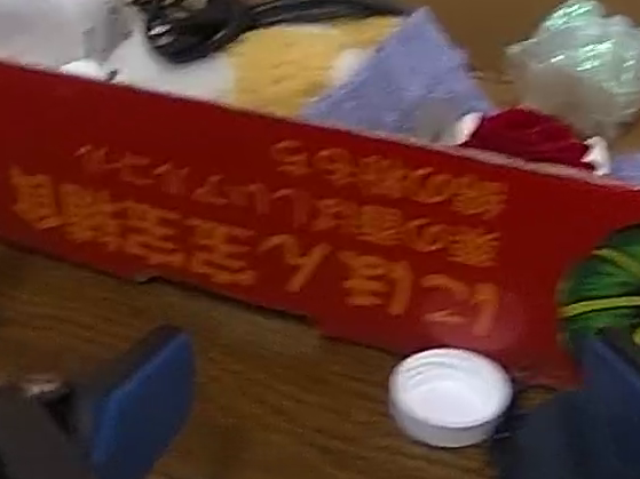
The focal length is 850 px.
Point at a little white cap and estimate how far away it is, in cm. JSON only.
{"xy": [451, 397], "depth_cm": 21.4}
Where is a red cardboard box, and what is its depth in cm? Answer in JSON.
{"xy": [394, 242], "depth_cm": 22.0}
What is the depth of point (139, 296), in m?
0.252
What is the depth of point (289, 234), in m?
0.228
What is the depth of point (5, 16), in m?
0.294
